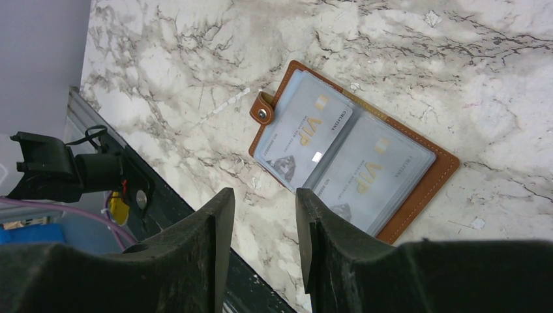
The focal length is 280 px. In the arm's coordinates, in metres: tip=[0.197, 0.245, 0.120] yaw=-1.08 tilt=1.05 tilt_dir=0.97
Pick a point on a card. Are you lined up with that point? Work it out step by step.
Card: at (310, 123)
Going straight down, the gripper lands at: (345, 180)
Gap right in the image ≈ -0.029 m
Gap up in the image ≈ 0.047 m
Image right, in the arm's axes = (cos(yaw), sin(yaw)) = (cos(-1.08), sin(-1.08)) = (0.471, -0.882)
Image up, in the arm's axes = (-sin(yaw), cos(yaw)) = (0.882, 0.471)
Move = gap right * image right + gap up * image up = -0.029 * (0.471, -0.882) + 0.047 * (0.882, 0.471) = (0.028, 0.048) m
Goal = tip + move = (0.197, 0.245) + (0.028, 0.048) = (0.225, 0.293) m
Distance to move = sqrt(0.028^2 + 0.048^2) = 0.056 m
Lined up (within 0.02 m)? 0.056 >= 0.02, so no
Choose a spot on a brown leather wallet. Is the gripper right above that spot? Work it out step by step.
Brown leather wallet: at (444, 166)
Going straight down, the gripper lands at: (345, 180)
Gap right in the image ≈ 0.069 m
Gap up in the image ≈ 0.013 m
Image right, in the arm's axes = (cos(yaw), sin(yaw)) = (cos(-1.08), sin(-1.08)) = (0.471, -0.882)
Image up, in the arm's axes = (-sin(yaw), cos(yaw)) = (0.882, 0.471)
Move = gap right * image right + gap up * image up = 0.069 * (0.471, -0.882) + 0.013 * (0.882, 0.471) = (0.044, -0.055) m
Goal = tip + move = (0.197, 0.245) + (0.044, -0.055) = (0.241, 0.190) m
Distance to move = sqrt(0.044^2 + (-0.055)^2) = 0.070 m
Lined up (within 0.02 m)? 0.070 >= 0.02, so no
